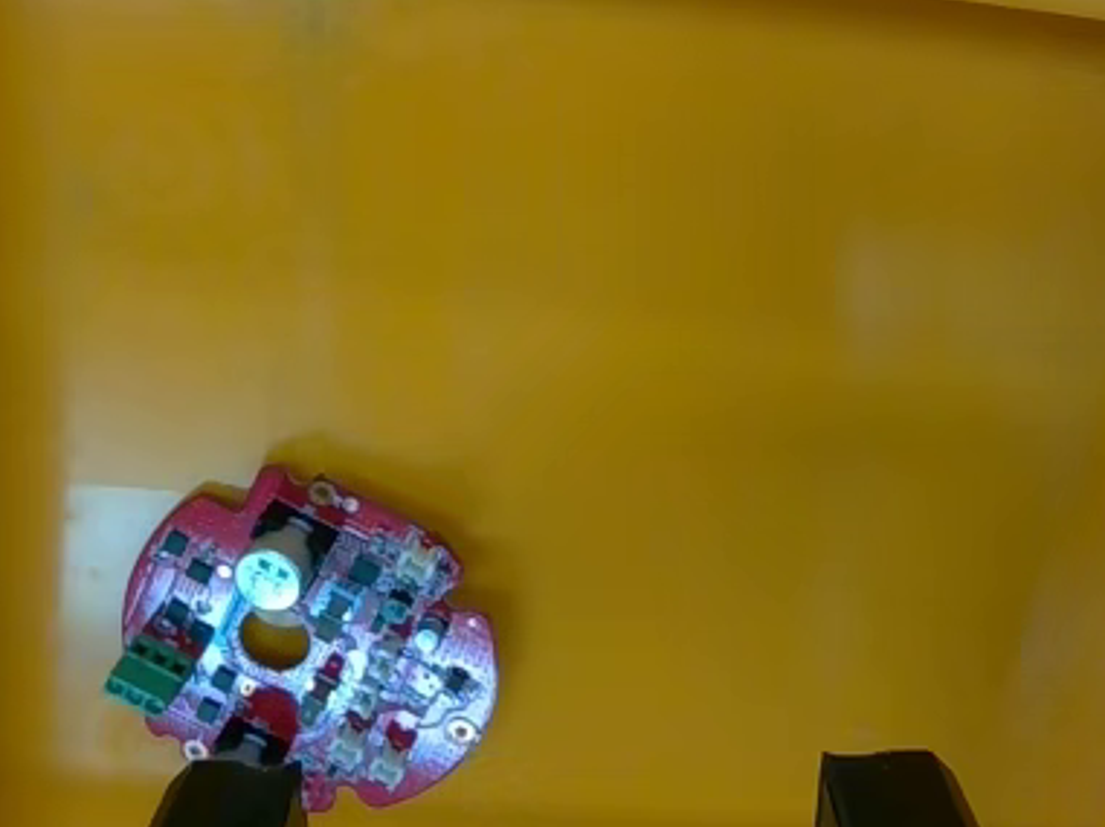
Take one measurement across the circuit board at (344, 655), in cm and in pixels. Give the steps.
Real size: about 9.1 cm
Endpoints: (134, 567), (490, 716)
Apparent size = sqrt((490 - 134)^2 + (716 - 567)^2) = 386 px
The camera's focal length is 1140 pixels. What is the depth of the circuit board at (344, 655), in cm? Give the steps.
Depth = focal length * real size / apparent size = 1140 * 9.1 / 386 = 26.9 cm
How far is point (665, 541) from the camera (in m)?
0.27
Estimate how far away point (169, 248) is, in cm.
24.2
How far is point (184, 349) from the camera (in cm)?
25.0
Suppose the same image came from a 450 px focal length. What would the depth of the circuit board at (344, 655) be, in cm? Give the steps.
Depth = focal length * real size / apparent size = 450 * 9.1 / 386 = 10.6 cm
